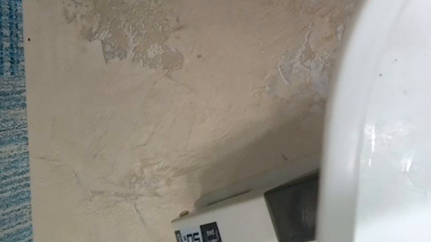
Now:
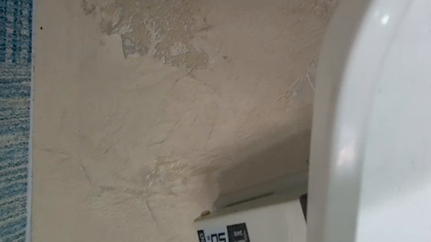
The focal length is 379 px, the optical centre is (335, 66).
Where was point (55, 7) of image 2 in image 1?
[41, 18]
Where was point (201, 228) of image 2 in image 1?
[178, 229]
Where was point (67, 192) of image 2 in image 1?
[62, 198]
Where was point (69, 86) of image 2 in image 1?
[58, 95]
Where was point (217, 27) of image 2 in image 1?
[190, 26]
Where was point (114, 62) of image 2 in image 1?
[97, 68]
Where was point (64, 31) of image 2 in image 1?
[50, 41]
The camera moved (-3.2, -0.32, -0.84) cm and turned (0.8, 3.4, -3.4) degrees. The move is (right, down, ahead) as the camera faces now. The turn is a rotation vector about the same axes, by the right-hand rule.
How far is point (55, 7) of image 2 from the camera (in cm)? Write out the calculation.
In image 1: (41, 18)
Lens distortion: small
With the camera's turn undone = (41, 18) rotated by (-0.8, -3.4, 3.4) degrees = (7, 2)
Parallax in x = 7 − 55 = -48 px
Pixels from centre = 7 − 335 = -328 px
Depth = (focal length × move right − pixels from centre × move ahead) ÷ parallax = (379 × (-3.2) − (-328) × (-0.84)) ÷ (-48) = (-1212.8 − 275.52) ÷ (-48) = -1488.32 ÷ (-48) = 31.0 cm
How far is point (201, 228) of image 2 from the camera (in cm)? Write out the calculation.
In image 1: (178, 229)
Lens distortion: small, but non-square pixels can throw off triangulation
Estimated depth ≈ 22.6 cm
